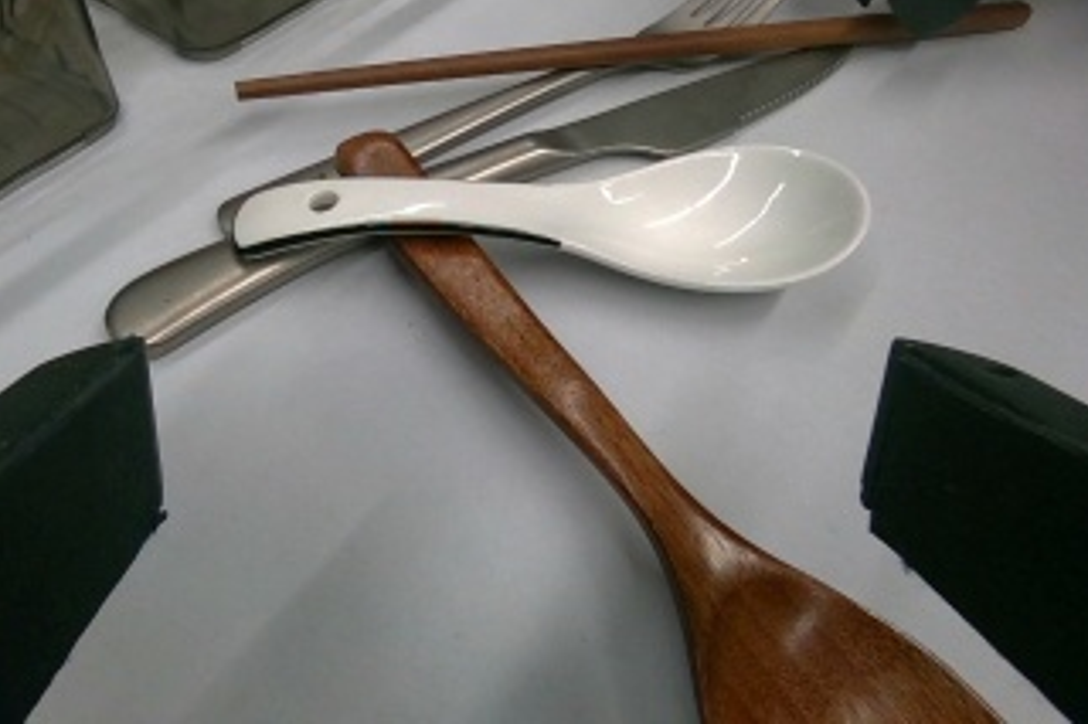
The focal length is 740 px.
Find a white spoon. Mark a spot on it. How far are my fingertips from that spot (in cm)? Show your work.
Where the fingertips would meet: at (508, 365), depth ≈ 11.4 cm
White spoon: at (739, 219), depth ≈ 16.4 cm
Forward = object depth - fingertip depth = 16.4 - 11.4 = 5.0 cm
Right of the fingertips ≈ 5.6 cm
Down from the fingertips ≈ -2.9 cm
Straight-line distance = sqrt(forward^2 + right^2 + down^2) = sqrt(5.0^2 + 5.6^2 + (-2.9)^2) = 8.0 cm
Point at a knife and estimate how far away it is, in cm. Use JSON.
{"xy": [202, 287], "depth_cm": 15.4}
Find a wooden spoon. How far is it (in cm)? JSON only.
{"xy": [797, 661], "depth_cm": 10.5}
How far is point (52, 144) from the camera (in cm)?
17.6
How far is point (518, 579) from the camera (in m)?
0.127
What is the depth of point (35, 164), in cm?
17.5
